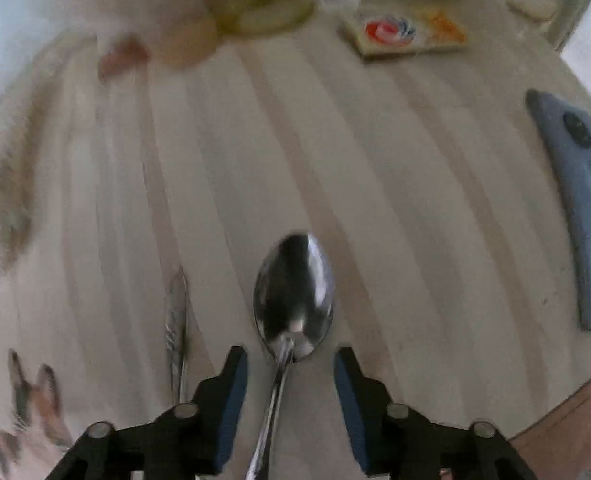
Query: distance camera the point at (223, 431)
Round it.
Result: The depth is 3 inches.
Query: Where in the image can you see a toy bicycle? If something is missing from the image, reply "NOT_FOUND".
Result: NOT_FOUND
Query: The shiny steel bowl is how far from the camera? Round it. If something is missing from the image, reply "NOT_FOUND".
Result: NOT_FOUND
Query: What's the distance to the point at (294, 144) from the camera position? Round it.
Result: The point at (294, 144) sits about 6 inches away.
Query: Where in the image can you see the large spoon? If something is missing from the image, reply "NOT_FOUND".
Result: (293, 290)
